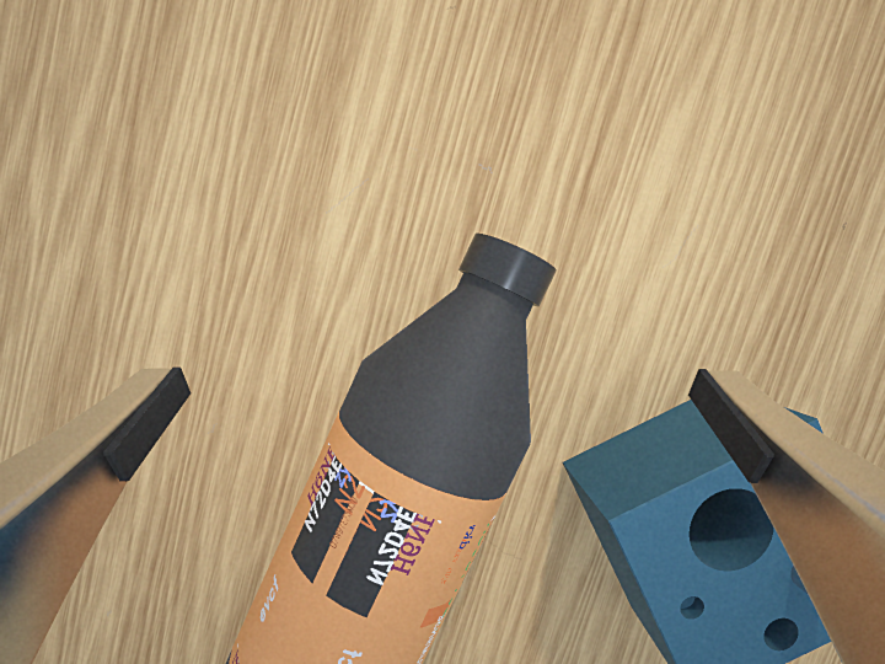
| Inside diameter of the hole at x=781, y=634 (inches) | 0.5 |
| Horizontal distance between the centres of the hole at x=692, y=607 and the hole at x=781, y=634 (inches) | 1.3 |
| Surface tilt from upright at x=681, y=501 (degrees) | 90 |
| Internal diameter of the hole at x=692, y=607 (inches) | 0.3 |
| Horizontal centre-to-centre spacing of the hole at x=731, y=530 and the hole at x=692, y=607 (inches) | 1.2 |
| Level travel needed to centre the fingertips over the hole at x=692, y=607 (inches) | 4.9 |
